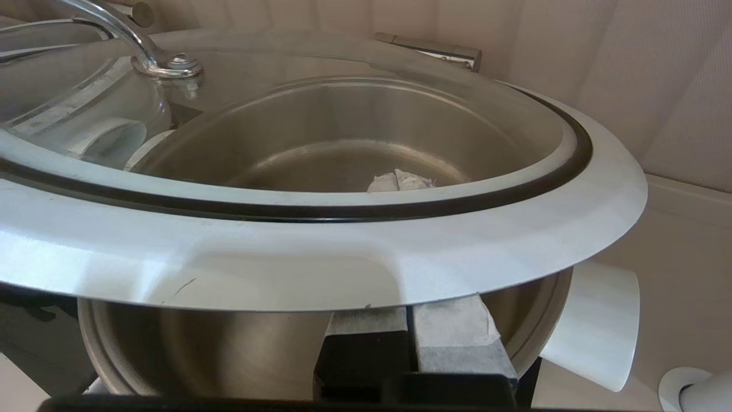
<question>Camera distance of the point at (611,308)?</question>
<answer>About 18.6 centimetres.</answer>
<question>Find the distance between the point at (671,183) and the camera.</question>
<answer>About 35.5 centimetres.</answer>
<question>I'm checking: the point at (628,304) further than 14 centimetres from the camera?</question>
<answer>Yes.</answer>
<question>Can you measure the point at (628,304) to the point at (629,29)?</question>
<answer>About 23.4 centimetres.</answer>
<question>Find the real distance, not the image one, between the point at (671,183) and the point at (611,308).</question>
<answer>About 25.3 centimetres.</answer>
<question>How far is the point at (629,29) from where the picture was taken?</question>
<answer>About 29.2 centimetres.</answer>
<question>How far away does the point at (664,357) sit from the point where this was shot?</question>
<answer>About 26.9 centimetres.</answer>
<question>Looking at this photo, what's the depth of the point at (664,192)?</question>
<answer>About 35.7 centimetres.</answer>
